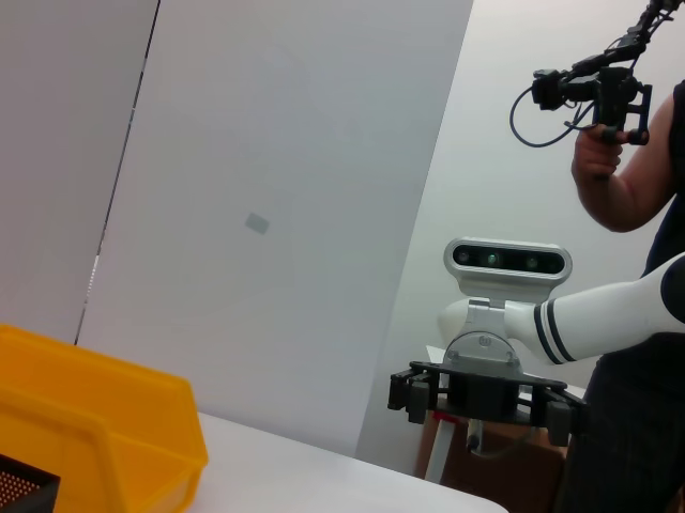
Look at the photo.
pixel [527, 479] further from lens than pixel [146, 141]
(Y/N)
Y
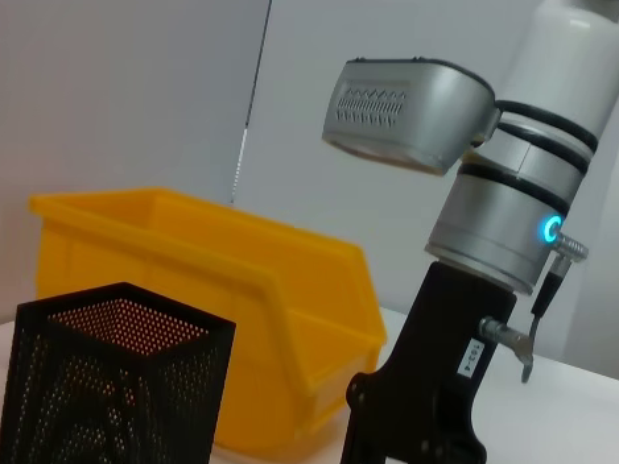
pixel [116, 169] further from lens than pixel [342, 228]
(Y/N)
N
